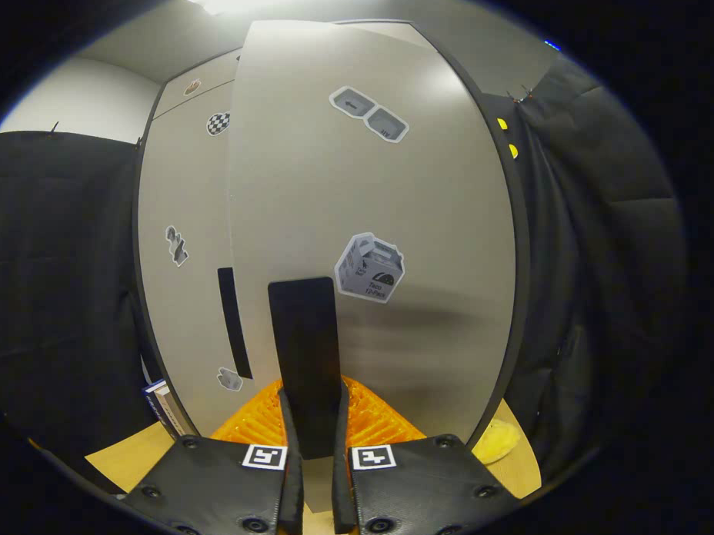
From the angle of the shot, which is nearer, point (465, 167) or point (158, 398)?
point (465, 167)

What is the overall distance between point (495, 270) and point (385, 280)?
114 millimetres

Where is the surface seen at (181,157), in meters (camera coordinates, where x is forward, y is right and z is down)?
(0.239, -0.226, -0.172)

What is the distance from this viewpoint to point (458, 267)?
0.215 meters

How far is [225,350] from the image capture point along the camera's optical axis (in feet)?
0.874

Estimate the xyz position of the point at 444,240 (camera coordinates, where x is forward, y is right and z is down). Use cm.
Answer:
(21.2, 7.9, -2.7)

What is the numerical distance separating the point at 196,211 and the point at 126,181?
1.365 m

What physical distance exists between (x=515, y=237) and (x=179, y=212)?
15.14 inches

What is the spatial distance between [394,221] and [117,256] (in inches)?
54.96

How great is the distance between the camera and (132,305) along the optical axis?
845 mm

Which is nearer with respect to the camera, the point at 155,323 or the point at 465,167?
the point at 465,167

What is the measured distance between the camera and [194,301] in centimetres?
26.3

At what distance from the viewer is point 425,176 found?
204mm

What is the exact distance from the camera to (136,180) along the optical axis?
25.5 centimetres

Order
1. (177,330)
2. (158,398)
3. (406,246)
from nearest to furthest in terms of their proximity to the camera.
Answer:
(406,246)
(177,330)
(158,398)

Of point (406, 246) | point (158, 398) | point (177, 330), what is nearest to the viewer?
point (406, 246)

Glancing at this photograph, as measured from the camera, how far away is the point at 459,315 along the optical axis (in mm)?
218

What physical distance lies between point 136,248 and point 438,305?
1.384 feet

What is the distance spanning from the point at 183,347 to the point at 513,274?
1.421 ft

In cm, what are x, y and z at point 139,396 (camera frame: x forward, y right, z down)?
(72.6, -107.7, 76.0)

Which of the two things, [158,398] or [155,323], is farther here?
[158,398]

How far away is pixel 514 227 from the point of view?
0.697 feet

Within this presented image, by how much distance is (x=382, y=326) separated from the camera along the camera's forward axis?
0.686 feet
